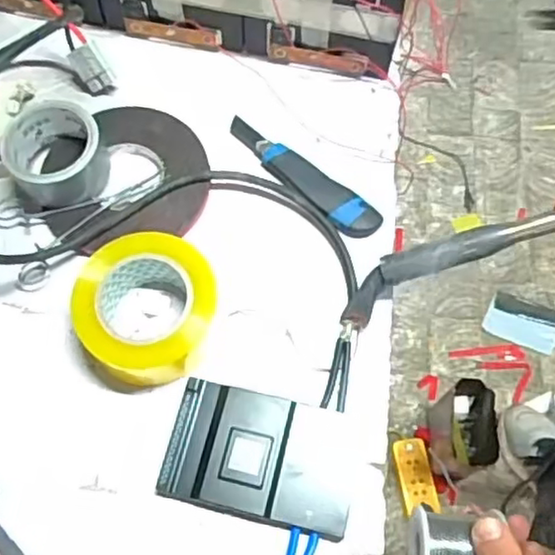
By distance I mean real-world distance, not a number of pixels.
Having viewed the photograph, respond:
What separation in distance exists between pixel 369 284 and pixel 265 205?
141mm

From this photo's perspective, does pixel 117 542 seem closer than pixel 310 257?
Yes

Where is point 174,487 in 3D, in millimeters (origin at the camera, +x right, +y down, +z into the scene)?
(-88, 178, 551)

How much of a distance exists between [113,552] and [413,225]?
3.628 ft

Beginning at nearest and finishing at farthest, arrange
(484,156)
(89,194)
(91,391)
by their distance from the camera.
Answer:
(91,391) < (89,194) < (484,156)

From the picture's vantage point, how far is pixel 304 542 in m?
0.539

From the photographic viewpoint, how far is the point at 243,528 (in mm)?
545

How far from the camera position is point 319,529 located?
1.752ft

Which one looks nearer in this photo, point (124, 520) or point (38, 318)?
point (124, 520)

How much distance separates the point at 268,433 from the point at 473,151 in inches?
47.37

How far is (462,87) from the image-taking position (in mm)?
1630

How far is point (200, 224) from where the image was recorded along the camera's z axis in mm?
662

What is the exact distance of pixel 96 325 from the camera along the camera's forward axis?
1.727ft

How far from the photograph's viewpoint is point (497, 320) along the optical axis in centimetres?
138.0

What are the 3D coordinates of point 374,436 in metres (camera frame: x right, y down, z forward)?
(0.084, 0.138, 0.567)

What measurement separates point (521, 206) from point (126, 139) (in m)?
1.083

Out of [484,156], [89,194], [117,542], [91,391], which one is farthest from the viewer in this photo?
[484,156]

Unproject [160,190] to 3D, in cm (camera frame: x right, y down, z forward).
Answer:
(-11.8, -8.8, 65.6)

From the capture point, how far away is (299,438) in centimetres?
55.9

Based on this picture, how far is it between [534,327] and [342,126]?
2.811ft

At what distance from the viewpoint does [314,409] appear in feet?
1.862

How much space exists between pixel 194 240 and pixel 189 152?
0.094m

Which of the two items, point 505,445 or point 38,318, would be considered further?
point 505,445
